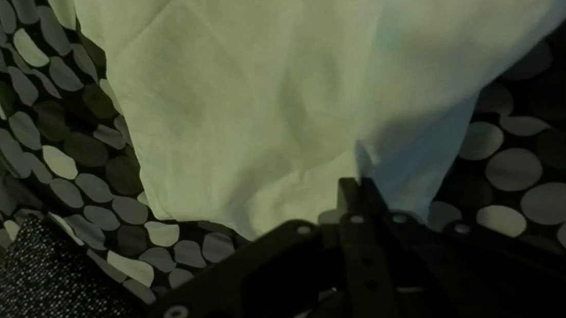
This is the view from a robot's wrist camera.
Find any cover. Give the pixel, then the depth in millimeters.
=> [242, 89], 288mm
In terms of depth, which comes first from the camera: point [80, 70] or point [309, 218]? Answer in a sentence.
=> Comparing how far point [80, 70] and point [309, 218] are from the camera, the nearer is point [309, 218].
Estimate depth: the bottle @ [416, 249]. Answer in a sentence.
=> This photo doesn't show any bottle.
